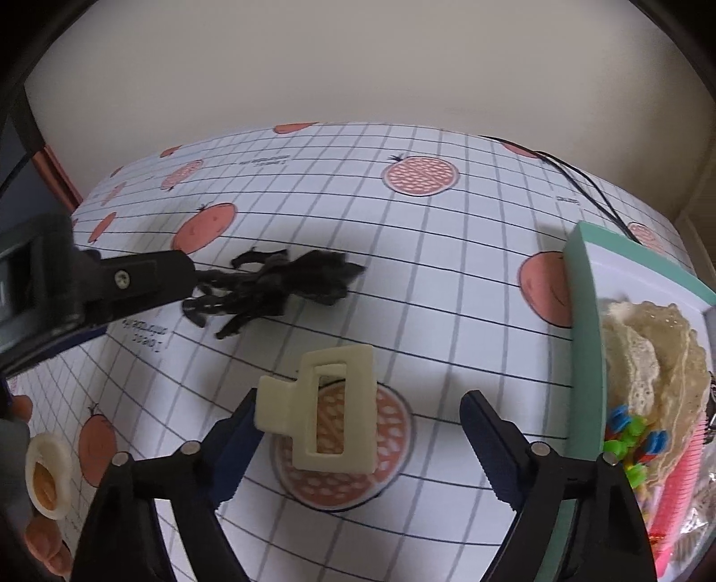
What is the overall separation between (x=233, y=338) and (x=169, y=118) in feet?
1.965

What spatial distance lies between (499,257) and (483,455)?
4.97 inches

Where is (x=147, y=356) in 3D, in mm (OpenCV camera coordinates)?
(-155, 28, 151)

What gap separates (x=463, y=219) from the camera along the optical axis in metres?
0.181

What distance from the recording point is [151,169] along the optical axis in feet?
1.101

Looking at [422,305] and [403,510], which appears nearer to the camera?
[403,510]

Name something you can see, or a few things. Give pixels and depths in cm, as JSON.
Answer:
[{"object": "cream hair clip", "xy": [329, 415], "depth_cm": 12.6}]

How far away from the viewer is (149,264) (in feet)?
0.209

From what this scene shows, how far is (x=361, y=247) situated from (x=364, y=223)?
2.4 centimetres

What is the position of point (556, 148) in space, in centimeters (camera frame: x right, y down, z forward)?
(27.1, -23.6, 26.2)

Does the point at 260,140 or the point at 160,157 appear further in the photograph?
the point at 160,157

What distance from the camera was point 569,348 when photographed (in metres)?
0.127

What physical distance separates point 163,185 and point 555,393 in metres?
0.476

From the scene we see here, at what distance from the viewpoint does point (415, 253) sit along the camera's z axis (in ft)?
0.554

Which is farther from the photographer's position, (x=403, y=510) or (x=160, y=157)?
(x=160, y=157)

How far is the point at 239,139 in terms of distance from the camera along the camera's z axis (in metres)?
0.304

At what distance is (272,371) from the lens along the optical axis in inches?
5.49

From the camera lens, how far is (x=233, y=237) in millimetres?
195
